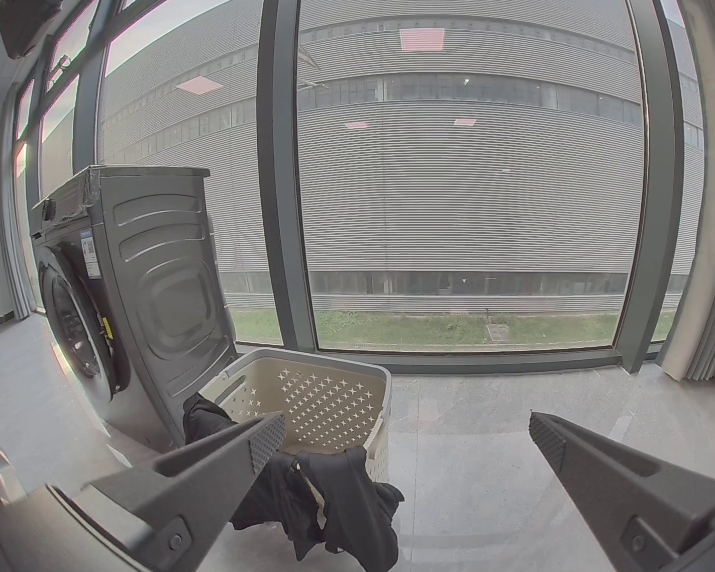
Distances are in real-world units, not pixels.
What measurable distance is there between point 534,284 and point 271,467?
1021 mm

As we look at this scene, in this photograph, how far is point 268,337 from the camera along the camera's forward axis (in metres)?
1.225

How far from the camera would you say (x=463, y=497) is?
1.660ft

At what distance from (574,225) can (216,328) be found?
1335mm

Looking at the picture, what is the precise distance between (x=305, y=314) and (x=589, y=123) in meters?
1.353

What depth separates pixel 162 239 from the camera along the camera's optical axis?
2.009ft

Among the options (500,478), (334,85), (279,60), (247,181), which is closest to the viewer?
(500,478)

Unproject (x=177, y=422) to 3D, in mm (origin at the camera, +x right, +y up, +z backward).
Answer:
(-515, -374, -621)

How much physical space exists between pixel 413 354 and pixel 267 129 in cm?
101.3

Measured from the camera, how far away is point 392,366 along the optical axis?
1040 mm

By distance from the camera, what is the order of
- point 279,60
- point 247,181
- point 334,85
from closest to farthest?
point 279,60 < point 334,85 < point 247,181

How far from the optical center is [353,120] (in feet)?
2.770

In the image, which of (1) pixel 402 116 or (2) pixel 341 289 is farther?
(2) pixel 341 289

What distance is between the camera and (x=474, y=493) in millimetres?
509

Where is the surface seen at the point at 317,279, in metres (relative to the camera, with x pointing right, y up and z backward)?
(-0.162, 0.025, -1.073)

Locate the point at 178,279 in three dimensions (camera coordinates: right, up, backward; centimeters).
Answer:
(-50.1, 1.8, -66.9)

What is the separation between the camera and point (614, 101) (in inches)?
22.10

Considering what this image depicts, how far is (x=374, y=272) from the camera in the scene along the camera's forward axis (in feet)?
3.309

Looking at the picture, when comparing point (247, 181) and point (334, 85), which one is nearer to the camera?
point (334, 85)

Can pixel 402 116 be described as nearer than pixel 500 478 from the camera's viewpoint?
No

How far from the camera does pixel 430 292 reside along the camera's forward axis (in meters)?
0.985

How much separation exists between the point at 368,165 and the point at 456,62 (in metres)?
0.493

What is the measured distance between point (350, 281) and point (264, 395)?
541 mm
